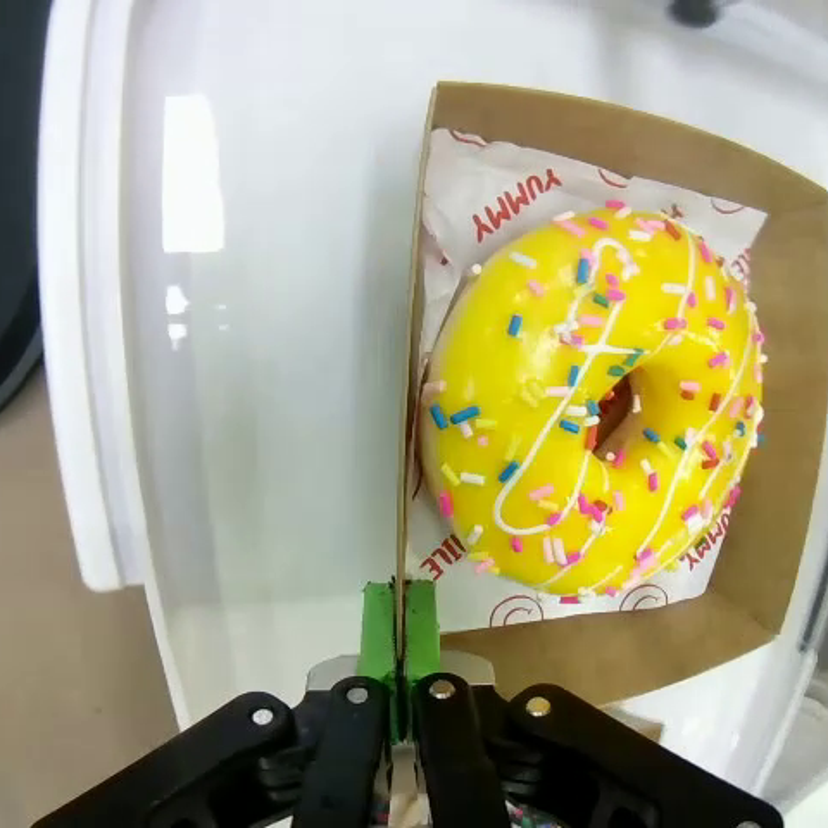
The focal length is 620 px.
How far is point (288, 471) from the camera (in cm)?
16.9
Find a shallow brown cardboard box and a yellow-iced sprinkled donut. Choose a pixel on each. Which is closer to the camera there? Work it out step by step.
Shallow brown cardboard box: pixel (609, 656), depth ~ 17.4 cm
Yellow-iced sprinkled donut: pixel (609, 294), depth ~ 11.8 cm
Depths: 11.8 < 17.4
Answer: yellow-iced sprinkled donut
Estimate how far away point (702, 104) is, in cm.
18.6
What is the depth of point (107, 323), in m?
0.125
